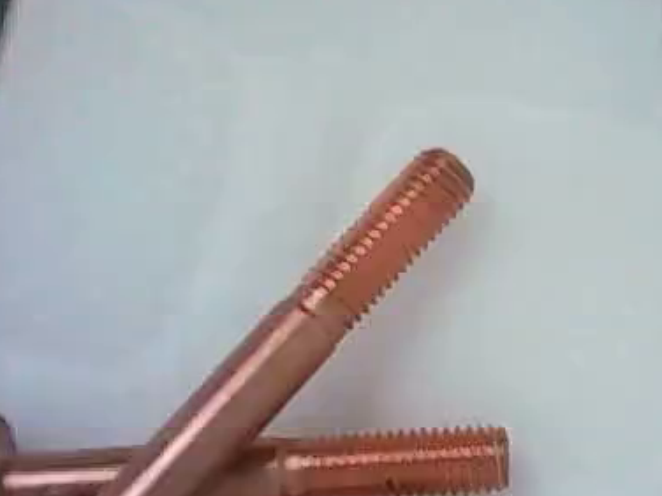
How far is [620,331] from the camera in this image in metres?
0.236

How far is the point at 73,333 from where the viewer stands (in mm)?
256

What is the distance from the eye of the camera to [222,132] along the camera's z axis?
0.800 feet

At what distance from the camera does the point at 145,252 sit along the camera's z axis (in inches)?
9.87

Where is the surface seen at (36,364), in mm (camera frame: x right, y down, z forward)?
(-92, 37, 259)

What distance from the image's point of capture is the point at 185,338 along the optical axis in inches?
9.93

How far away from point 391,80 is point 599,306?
93mm

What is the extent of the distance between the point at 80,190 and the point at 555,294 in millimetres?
148

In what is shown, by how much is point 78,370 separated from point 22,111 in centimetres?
8.1

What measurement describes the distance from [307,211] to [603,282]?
0.092m

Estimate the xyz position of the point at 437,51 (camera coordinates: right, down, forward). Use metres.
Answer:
(0.031, -0.058, 0.234)

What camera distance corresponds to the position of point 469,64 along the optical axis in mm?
233

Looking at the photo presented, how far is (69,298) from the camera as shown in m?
0.255

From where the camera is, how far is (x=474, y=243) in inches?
9.39

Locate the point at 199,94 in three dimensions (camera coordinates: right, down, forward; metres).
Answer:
(-0.039, -0.046, 0.243)

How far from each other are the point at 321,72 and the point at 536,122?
66mm

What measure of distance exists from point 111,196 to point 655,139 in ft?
0.540

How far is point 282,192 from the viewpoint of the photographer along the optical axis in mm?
244
